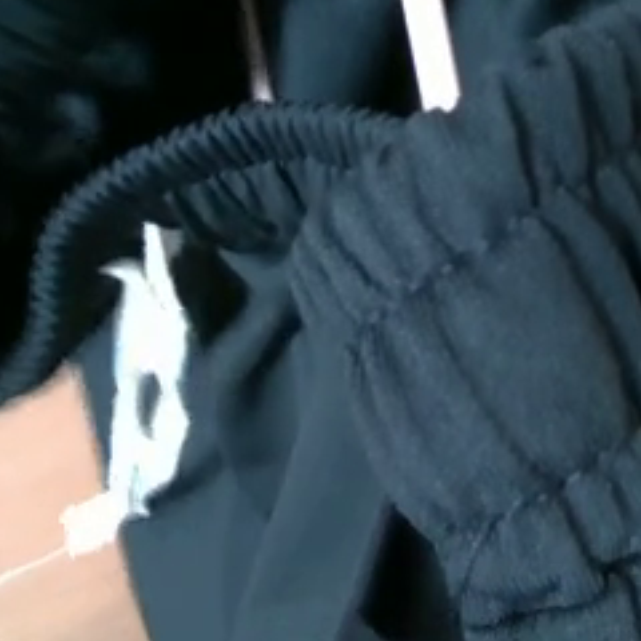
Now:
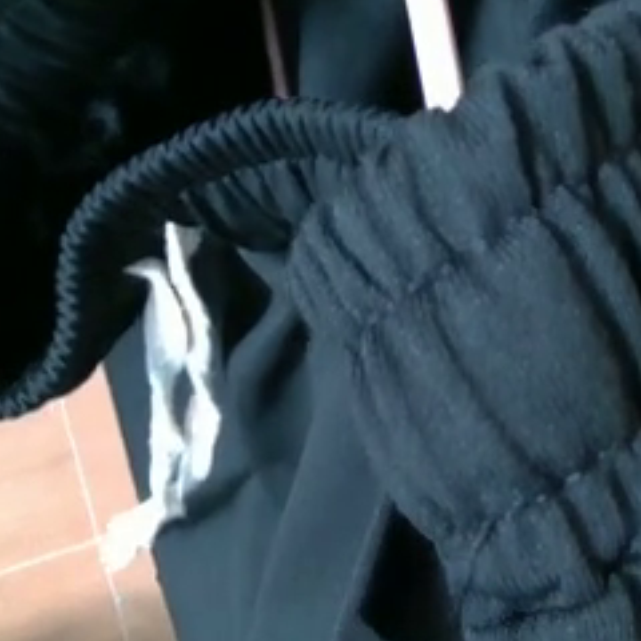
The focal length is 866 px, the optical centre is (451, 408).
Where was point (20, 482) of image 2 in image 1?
out of view
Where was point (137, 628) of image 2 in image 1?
out of view
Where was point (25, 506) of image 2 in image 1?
out of view
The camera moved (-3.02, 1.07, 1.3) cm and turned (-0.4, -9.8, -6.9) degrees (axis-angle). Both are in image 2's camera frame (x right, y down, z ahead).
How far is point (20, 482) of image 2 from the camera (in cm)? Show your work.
Same point in image 1: out of view, so can't triangulate
Estimated depth ~ 128.8 cm
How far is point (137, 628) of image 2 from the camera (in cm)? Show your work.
Same point in image 1: out of view, so can't triangulate
Estimated depth ~ 119.8 cm
